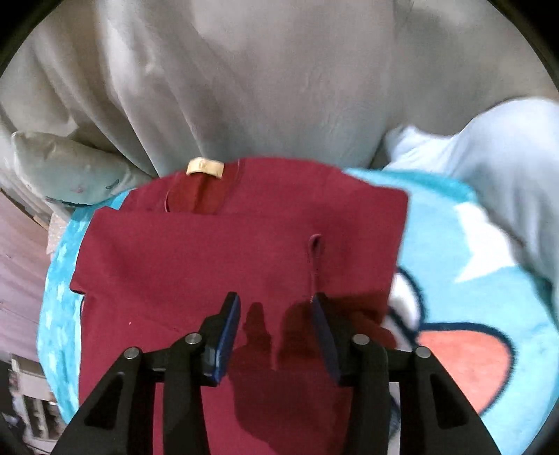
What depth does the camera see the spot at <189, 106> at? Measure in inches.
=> 8.3in
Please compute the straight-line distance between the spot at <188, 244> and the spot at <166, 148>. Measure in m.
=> 0.208m
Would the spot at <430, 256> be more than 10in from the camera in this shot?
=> no
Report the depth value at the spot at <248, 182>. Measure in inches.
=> 8.5in
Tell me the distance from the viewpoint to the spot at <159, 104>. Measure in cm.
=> 20.9cm
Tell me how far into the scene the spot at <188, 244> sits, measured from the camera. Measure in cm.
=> 18.6cm
